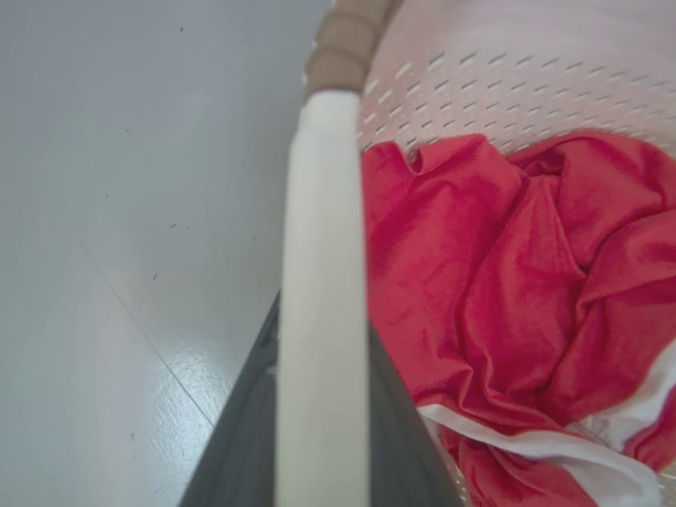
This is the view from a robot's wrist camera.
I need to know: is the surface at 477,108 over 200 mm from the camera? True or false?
False
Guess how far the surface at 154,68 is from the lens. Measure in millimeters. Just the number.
196
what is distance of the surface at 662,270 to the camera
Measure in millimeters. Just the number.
151
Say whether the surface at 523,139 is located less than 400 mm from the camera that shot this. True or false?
True
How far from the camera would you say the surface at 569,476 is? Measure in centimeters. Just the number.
13.6
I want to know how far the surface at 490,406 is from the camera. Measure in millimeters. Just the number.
163
